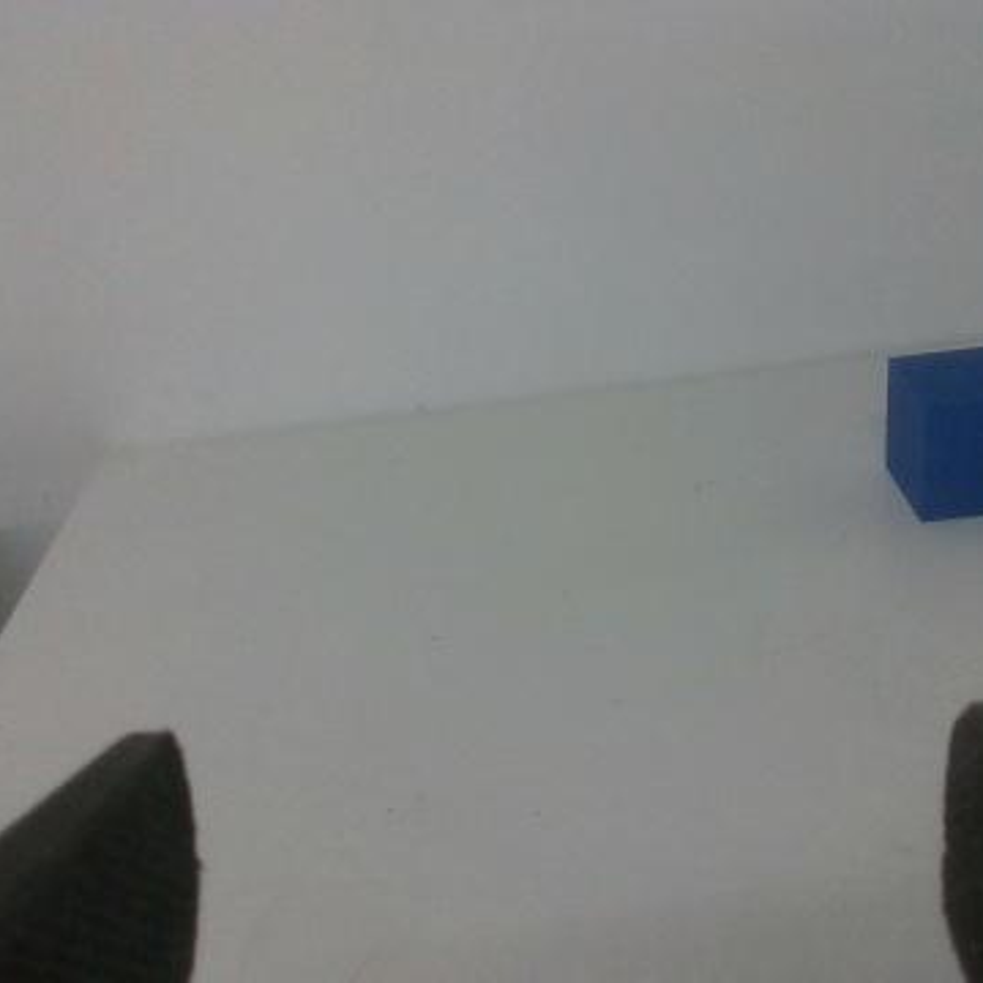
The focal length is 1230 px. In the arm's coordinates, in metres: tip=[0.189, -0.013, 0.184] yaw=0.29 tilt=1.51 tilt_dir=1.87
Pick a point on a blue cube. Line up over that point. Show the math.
Blue cube: pixel (970, 432)
Spot straight below the gripper: below the image
Gap right in the image ≈ 0.149 m
Gap up in the image ≈ 0.343 m
Image right, in the arm's axes = (cos(yaw), sin(yaw)) = (cos(0.29), sin(0.29)) = (0.958, 0.286)
Image up, in the arm's axes = (-sin(yaw), cos(yaw)) = (-0.286, 0.958)
Move = gap right × image right + gap up × image up = 0.149 × (0.958, 0.286) + 0.343 × (-0.286, 0.958) = (0.045, 0.371) m
Target = tip + move = (0.189, -0.013) + (0.045, 0.371) = (0.234, 0.358) m
Length of the move = √(0.045² + 0.371²) = 0.374 m
Already lined up (within 0.02 m)? 0.374 ≥ 0.02, so no
